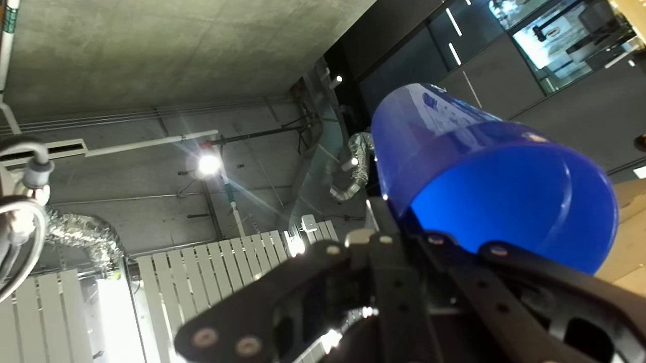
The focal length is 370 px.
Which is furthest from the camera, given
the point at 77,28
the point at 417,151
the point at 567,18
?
the point at 567,18

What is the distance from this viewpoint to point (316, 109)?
5606 millimetres

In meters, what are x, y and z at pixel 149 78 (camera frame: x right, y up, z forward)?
(-1.846, 1.097, 3.939)

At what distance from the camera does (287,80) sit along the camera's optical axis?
527.5 cm

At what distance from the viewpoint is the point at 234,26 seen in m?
3.799

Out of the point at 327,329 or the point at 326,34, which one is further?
the point at 326,34

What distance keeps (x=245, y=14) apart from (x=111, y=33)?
122.1 cm

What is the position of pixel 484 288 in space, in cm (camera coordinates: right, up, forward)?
(4.1, -2.7, 9.4)

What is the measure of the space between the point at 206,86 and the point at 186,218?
64.58 inches

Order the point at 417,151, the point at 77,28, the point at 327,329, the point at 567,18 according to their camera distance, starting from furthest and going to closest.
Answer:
1. the point at 567,18
2. the point at 77,28
3. the point at 417,151
4. the point at 327,329

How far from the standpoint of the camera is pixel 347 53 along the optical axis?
6.108 m

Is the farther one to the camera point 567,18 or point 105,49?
point 567,18

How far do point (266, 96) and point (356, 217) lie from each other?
222.1 cm

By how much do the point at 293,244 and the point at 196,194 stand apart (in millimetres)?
1255

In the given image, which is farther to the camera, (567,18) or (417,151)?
(567,18)

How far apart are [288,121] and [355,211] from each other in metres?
1.681

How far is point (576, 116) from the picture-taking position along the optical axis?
4590 millimetres

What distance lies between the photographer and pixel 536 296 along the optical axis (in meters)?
0.107

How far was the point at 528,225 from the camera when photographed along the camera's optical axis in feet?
0.621

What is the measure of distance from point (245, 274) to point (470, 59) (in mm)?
4149

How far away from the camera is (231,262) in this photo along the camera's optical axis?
3.582 metres

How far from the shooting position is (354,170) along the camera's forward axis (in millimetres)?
5259

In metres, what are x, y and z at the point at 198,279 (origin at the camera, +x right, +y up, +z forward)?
(-1.121, -0.883, 3.329)
